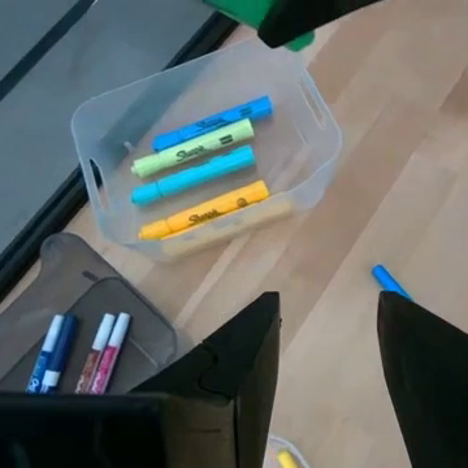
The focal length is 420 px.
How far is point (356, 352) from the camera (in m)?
0.34
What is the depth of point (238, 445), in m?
0.07
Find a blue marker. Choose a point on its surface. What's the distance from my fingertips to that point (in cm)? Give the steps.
Where the fingertips would meet: at (316, 311), depth ≈ 11.0 cm
Blue marker: at (255, 109), depth ≈ 40.9 cm
Forward = object depth - fingertip depth = 40.9 - 11.0 = 29.9 cm
Right of the fingertips ≈ -3.2 cm
Down from the fingertips ≈ -14.4 cm
Total distance = sqrt(forward^2 + right^2 + down^2) = sqrt(29.9^2 + (-3.2)^2 + (-14.4)^2) = 33.3 cm
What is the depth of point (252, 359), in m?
0.07
